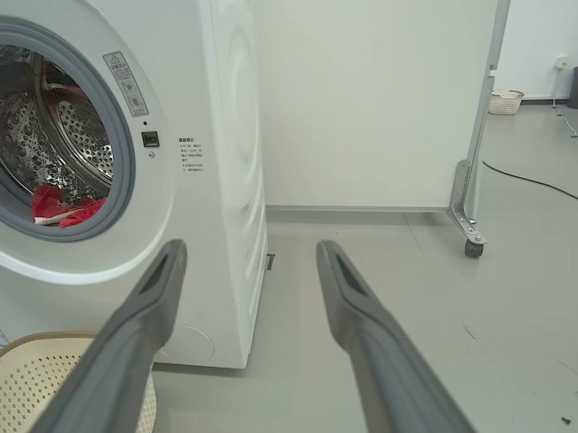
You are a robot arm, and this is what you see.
Which one is closer up, pixel (415,272) or pixel (13,253)?
pixel (13,253)
Depth comparison between pixel (12,233) and pixel (256,308): which is farther?
pixel (256,308)
What's the depth of pixel (219,420) in this frame in m?
0.546
please estimate depth for pixel (282,156)
In m, please.
1.063
Next, the distance between pixel (179,408) and pixel (12,233). In m, please.
0.437
